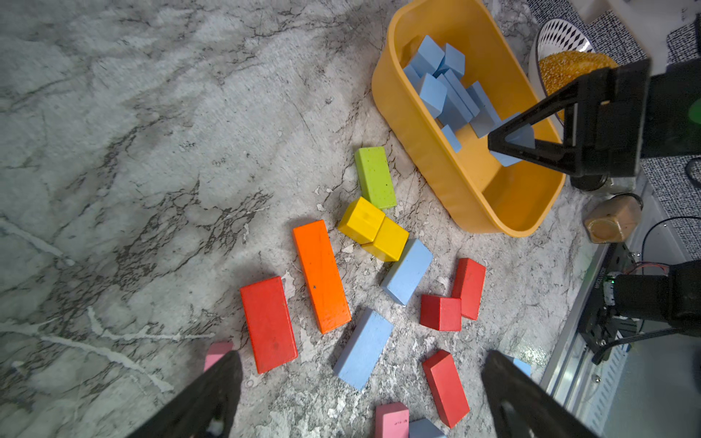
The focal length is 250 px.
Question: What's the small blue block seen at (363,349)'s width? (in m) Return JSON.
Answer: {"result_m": 0.031}

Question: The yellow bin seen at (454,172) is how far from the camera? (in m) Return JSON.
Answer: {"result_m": 0.233}

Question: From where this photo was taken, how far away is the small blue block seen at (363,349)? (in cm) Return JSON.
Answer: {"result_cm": 21.3}

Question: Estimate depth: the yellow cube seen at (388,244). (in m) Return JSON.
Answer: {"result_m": 0.220}

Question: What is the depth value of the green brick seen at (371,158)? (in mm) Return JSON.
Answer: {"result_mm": 241}

